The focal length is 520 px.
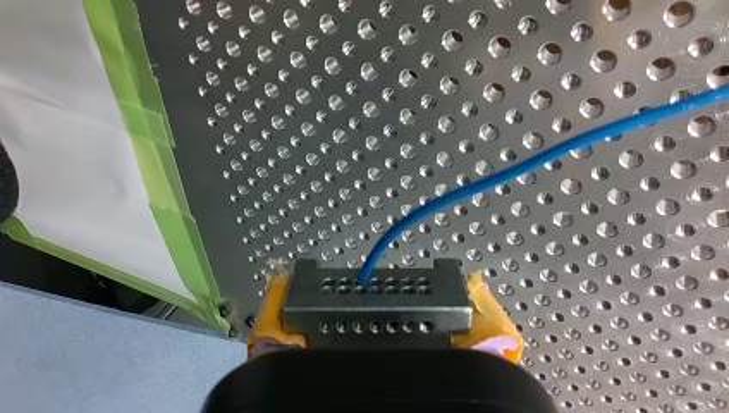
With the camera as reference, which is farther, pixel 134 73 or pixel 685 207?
pixel 134 73

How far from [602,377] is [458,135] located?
0.579 feet

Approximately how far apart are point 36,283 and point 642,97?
3.108ft

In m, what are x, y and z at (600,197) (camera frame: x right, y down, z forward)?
(0.106, -0.011, 0.236)

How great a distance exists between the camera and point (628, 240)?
243 mm

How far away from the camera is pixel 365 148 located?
27.9 cm

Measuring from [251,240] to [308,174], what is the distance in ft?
0.318

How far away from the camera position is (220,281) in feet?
1.457

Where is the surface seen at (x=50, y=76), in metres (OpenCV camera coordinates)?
(-0.229, -0.105, 0.377)

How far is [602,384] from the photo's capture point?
31.3 centimetres

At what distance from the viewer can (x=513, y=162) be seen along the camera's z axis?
24.4cm

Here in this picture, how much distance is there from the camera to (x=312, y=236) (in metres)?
0.348

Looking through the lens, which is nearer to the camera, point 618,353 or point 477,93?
point 477,93

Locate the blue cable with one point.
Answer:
(516, 169)

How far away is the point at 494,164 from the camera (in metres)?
0.249

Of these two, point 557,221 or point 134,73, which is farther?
point 134,73

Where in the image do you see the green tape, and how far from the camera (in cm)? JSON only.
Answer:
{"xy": [162, 198], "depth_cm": 40.0}

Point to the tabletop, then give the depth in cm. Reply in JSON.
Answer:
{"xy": [602, 284], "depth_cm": 26.6}

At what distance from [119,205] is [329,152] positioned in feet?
0.786

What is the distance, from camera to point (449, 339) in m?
0.112
